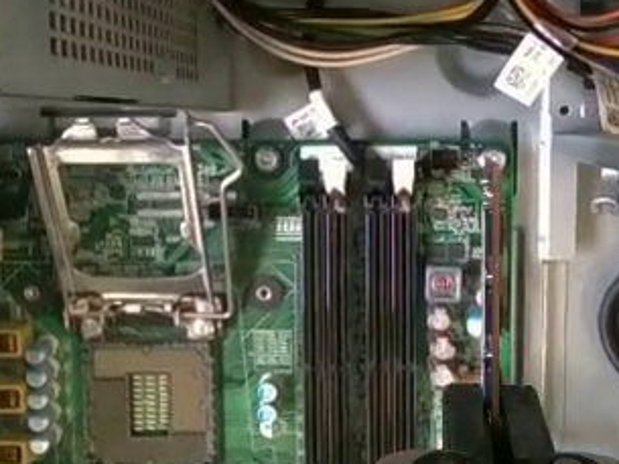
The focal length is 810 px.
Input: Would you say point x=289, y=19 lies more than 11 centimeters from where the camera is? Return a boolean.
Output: true
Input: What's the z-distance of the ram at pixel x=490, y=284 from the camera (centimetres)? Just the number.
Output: 25.5
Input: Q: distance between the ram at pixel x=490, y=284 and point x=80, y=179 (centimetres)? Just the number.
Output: 13.5
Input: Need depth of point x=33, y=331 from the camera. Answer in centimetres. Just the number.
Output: 27.9
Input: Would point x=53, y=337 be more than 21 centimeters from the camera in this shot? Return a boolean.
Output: true
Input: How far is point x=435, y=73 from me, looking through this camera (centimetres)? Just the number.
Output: 26.1
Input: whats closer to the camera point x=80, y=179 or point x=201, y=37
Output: point x=201, y=37
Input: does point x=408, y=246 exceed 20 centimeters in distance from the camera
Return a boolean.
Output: true
